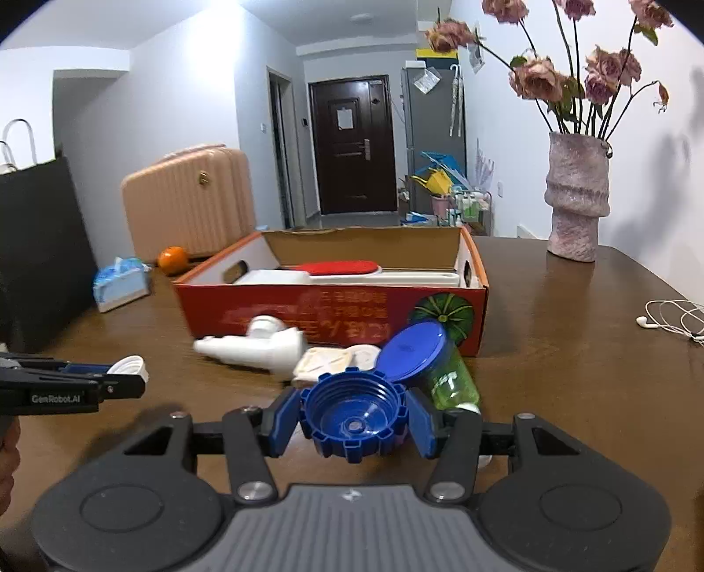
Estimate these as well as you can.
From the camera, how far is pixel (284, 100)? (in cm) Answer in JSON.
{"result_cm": 341.9}
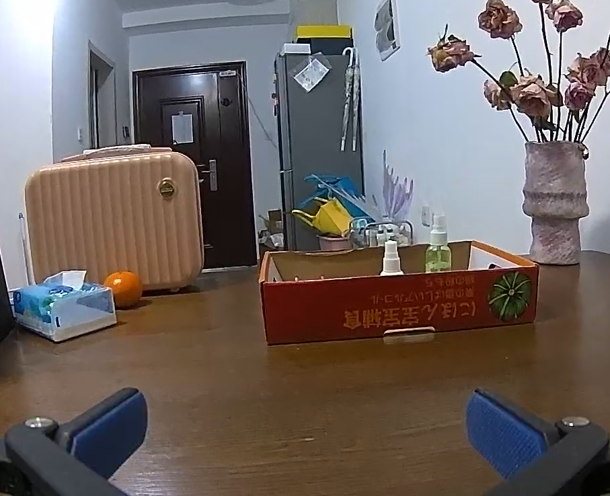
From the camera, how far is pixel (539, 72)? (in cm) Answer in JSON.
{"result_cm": 120.8}
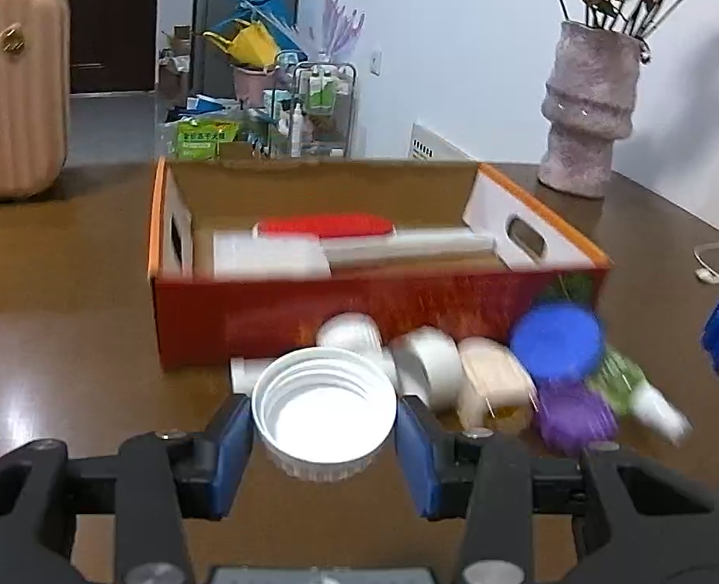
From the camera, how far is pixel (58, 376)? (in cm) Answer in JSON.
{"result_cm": 32.8}
